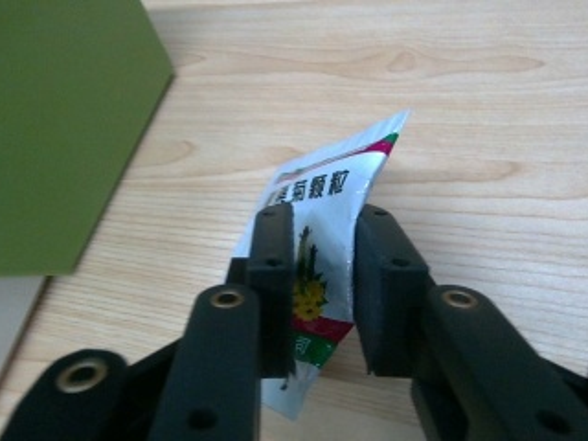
The point at (22, 133) appears at a camera distance of 12.8 cm.
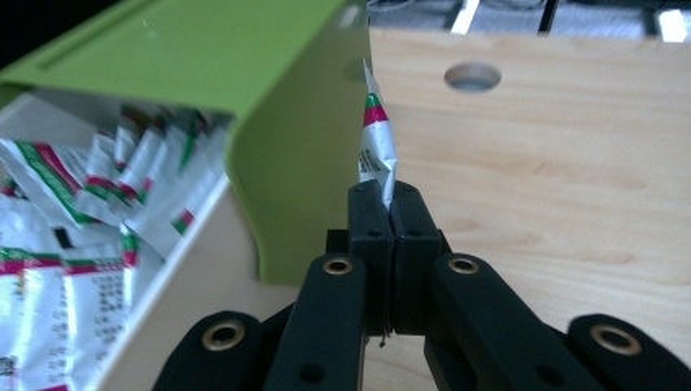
The point at (118, 124) appears at a camera distance of 18.8 cm.
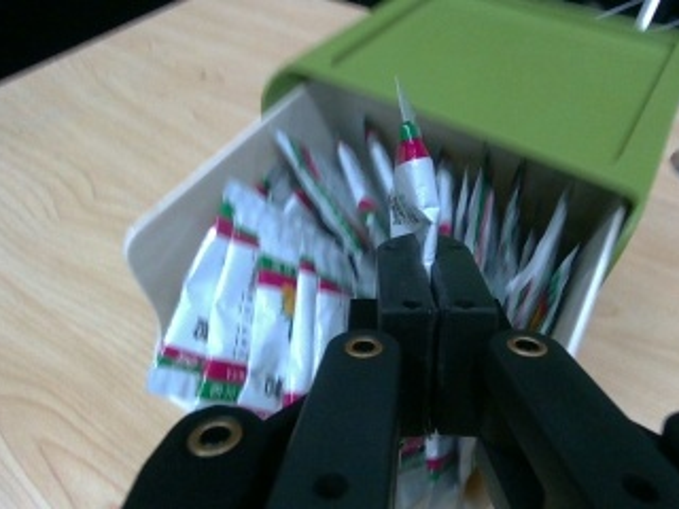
The point at (512, 111) appears at a camera distance of 16.4 cm.
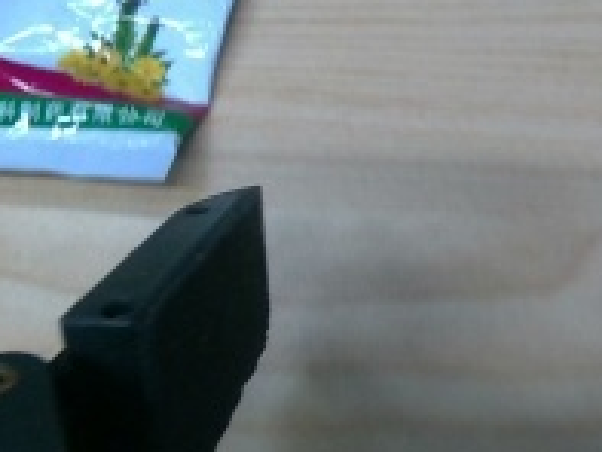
The small white-and-green sachet at (68, 38) appears at a camera distance of 15.4 cm.
